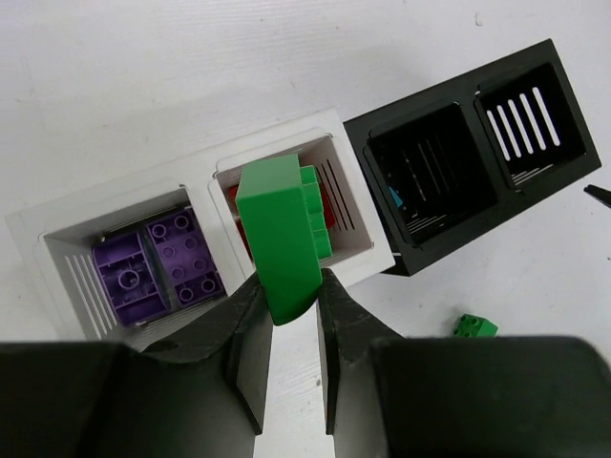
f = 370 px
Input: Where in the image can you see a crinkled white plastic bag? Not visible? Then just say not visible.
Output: not visible
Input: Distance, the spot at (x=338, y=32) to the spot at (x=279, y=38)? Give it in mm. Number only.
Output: 62
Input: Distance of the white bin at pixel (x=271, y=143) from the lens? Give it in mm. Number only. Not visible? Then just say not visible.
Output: 217
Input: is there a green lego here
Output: Yes.
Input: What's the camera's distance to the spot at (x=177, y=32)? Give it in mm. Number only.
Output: 332
